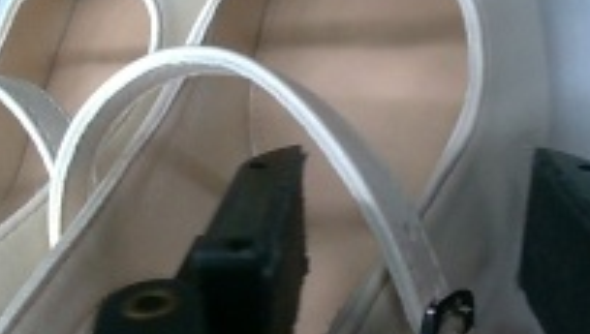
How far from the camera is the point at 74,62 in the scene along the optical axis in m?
0.19

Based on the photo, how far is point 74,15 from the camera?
189 mm

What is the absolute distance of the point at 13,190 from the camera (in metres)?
0.18

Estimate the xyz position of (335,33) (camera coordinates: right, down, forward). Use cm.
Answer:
(1.1, -3.4, 16.0)

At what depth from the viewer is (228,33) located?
0.16 m

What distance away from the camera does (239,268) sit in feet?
0.24

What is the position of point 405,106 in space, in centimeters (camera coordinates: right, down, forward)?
(2.6, -1.5, 14.9)

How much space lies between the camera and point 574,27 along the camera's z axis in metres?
0.14

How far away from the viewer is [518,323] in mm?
121

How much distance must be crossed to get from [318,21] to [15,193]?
97 mm

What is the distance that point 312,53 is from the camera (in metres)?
0.16

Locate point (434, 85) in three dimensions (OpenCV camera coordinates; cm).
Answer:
(3.3, -1.9, 14.7)

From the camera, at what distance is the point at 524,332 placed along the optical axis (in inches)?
4.75

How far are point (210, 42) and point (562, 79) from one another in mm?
82
